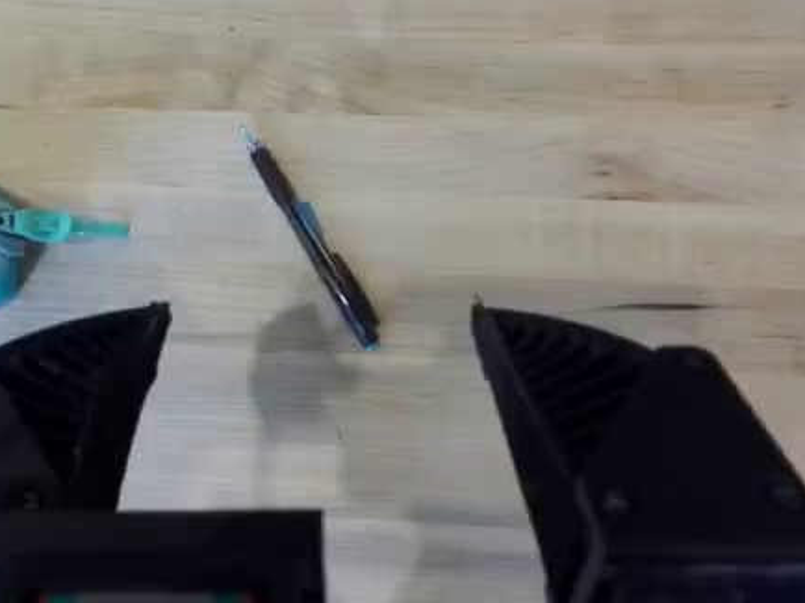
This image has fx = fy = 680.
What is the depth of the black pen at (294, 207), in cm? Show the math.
Physical size ≈ 14.5 cm
Opposite edges: (247, 130), (377, 344)
Apparent size = sqrt((377 - 247)^2 + (344 - 130)^2) = 250 px
Distance = focal length * physical size / apparent size = 680 * 14.5 / 250 = 39.4 cm
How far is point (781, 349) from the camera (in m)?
0.364
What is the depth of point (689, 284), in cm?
37.1
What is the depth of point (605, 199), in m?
0.378
